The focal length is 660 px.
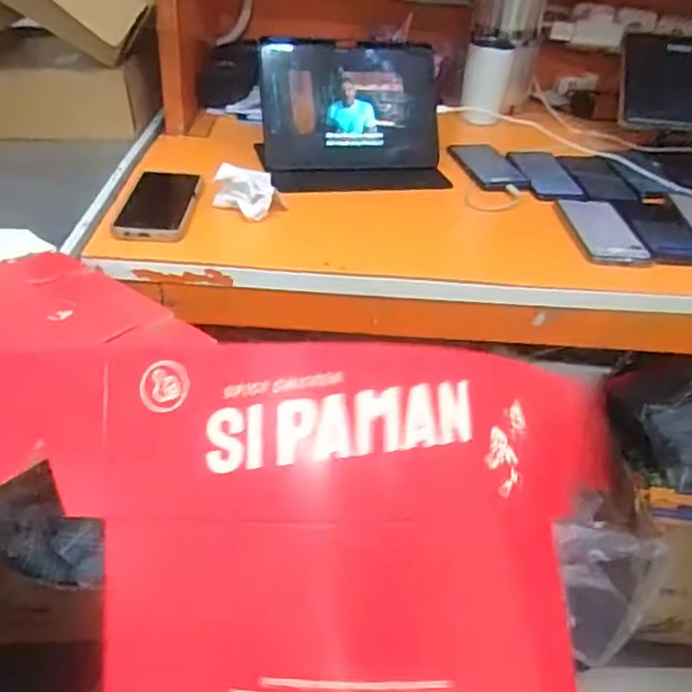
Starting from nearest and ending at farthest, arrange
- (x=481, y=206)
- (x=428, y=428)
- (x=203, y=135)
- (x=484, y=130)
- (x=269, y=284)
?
(x=428, y=428) < (x=269, y=284) < (x=481, y=206) < (x=203, y=135) < (x=484, y=130)

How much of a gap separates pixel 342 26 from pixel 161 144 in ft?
1.581

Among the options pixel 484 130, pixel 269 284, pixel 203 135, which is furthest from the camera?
pixel 484 130

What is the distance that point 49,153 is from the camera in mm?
961

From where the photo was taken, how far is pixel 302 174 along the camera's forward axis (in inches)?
36.59

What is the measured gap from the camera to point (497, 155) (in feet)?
3.400

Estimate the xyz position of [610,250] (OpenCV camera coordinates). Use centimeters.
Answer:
(31.2, -11.2, 77.8)

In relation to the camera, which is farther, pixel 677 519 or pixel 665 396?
pixel 665 396

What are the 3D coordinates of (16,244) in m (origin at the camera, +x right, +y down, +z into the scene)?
(-0.326, -0.101, 0.653)

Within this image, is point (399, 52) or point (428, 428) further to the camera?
point (399, 52)

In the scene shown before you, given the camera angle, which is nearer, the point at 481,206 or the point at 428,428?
the point at 428,428

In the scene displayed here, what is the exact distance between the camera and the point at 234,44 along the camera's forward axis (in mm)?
1202

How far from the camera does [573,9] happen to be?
47.38 inches

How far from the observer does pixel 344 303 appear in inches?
28.66

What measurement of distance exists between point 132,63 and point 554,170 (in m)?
0.626

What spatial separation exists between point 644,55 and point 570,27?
0.665ft

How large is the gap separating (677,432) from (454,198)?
629mm

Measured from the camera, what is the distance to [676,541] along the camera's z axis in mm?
1012

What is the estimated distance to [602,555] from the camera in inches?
36.91

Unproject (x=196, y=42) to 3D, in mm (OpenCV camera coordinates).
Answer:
(-281, -571, 1242)

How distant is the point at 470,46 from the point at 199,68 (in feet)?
1.674

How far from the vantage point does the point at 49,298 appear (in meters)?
0.584

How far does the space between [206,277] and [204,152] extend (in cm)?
31.0
